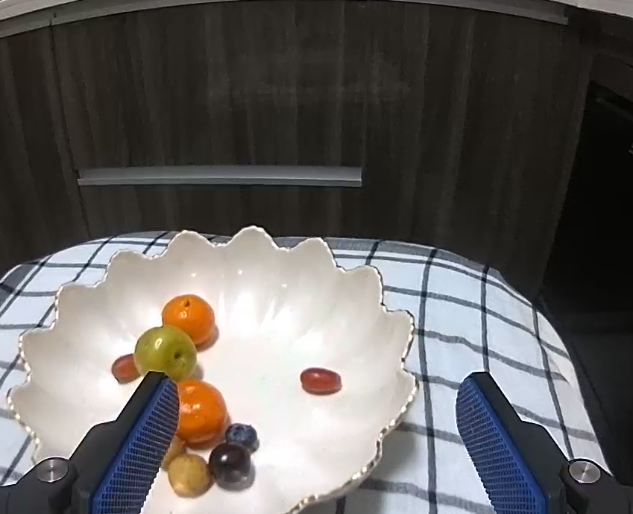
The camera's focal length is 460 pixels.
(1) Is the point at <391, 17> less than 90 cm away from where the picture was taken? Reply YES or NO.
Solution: YES
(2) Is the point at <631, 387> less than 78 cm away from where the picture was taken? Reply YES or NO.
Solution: YES
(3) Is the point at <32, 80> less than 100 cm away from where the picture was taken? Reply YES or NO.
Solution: YES
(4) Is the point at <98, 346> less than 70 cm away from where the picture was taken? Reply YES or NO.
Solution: YES
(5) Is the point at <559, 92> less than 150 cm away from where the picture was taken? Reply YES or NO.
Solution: YES
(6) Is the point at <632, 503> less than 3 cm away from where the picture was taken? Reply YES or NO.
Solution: NO
